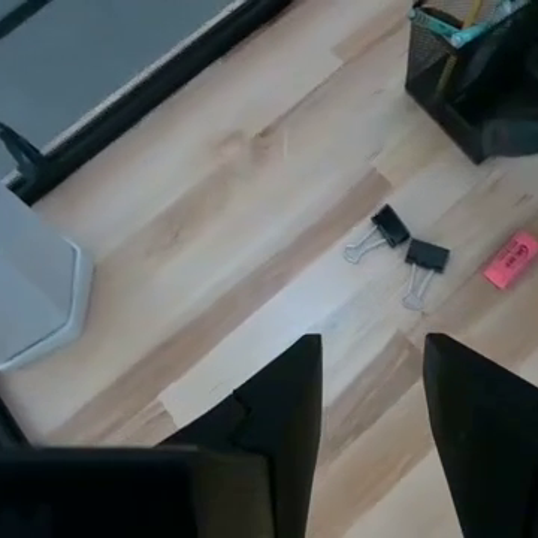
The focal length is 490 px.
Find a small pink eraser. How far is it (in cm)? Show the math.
Position in the image: (508, 259)
Endpoints: (491, 283), (534, 236)
Size in pixels = √((534 - 491)² + (283 - 236)²) = 64 px
Physical size ≈ 5.5 cm
Depth = focal length × physical size / size in pixels = 490 × 5.5 / 64 = 42.1 cm
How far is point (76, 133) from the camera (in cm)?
45.6
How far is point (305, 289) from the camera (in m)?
0.411
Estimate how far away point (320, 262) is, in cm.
41.7
